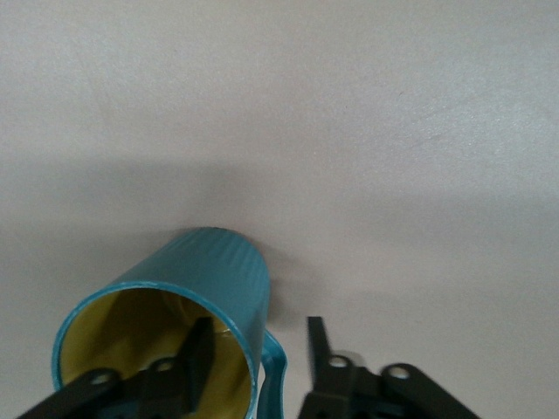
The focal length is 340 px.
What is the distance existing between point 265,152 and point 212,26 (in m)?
0.078

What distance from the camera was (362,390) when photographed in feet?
0.351

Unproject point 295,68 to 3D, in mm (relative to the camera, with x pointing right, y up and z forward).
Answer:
(8, 83, 197)

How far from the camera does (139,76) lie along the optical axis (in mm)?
197

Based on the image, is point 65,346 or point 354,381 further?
point 65,346

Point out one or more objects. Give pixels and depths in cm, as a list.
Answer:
- teal-green cup [210, 271]: 14.7 cm

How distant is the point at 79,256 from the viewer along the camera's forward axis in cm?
21.9

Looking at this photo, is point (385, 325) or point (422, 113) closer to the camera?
point (422, 113)

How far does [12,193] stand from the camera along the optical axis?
0.214m

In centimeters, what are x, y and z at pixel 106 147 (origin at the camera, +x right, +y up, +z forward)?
(-10.7, 3.9, 20.5)

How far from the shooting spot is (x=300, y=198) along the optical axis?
0.210 m

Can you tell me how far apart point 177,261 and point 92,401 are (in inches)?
2.47

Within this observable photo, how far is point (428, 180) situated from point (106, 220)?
0.202 meters

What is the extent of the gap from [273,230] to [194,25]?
129 millimetres

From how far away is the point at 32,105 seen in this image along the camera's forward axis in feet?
0.665

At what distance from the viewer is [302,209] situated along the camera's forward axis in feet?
0.692

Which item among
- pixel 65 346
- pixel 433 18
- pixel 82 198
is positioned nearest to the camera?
pixel 65 346

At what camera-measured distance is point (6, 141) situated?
208 mm
